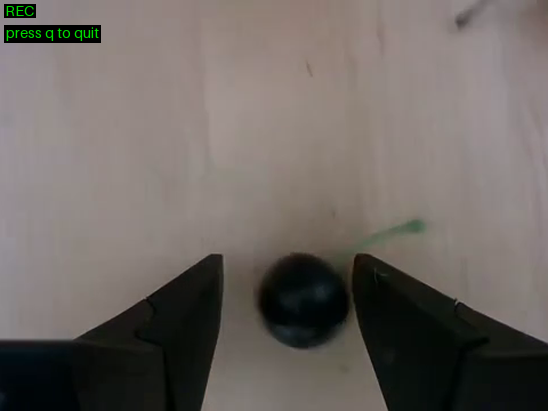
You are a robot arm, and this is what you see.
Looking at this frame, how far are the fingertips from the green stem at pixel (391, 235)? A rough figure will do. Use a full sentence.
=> The separation between the fingertips and the green stem at pixel (391, 235) measures 3 cm.
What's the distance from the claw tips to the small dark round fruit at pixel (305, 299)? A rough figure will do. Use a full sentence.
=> The straight-line distance between the gripper tips and the small dark round fruit at pixel (305, 299) is 1 cm.
